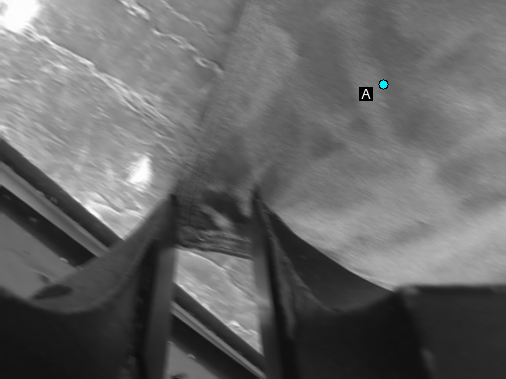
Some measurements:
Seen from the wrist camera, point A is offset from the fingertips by 5.3 cm right.
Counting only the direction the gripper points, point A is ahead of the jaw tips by 1.9 cm.
